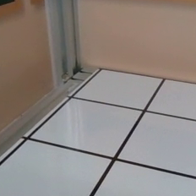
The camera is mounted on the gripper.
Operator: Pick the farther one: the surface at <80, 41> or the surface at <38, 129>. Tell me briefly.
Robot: The farther one is the surface at <80, 41>.
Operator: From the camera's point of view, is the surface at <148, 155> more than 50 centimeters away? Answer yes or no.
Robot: No
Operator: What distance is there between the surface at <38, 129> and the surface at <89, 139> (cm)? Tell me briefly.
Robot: Somewhere around 6.1 centimeters.
